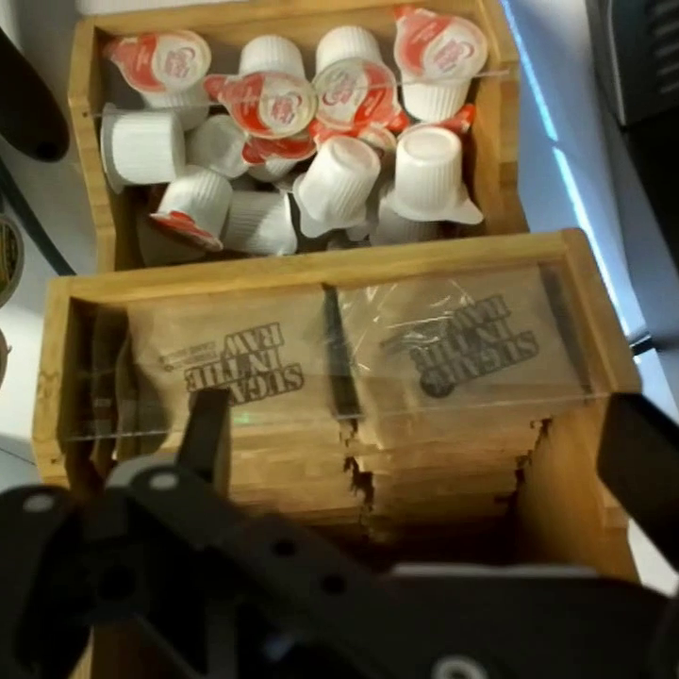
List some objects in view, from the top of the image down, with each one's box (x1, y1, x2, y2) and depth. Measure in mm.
wooden box: [70, 0, 526, 273], 272 mm
coffee pod: [239, 35, 306, 79], 272 mm
white creamer cup: [100, 105, 186, 193], 275 mm
coffee pod: [187, 114, 249, 179], 295 mm
coffee pod: [387, 125, 483, 224], 291 mm
coffee pod: [294, 137, 381, 238], 292 mm
coffee pod: [151, 165, 233, 252], 288 mm
coffee pod: [223, 191, 297, 256], 312 mm
brown sugar packet: [339, 266, 589, 449], 208 mm
brown sugar packet: [127, 288, 340, 450], 211 mm

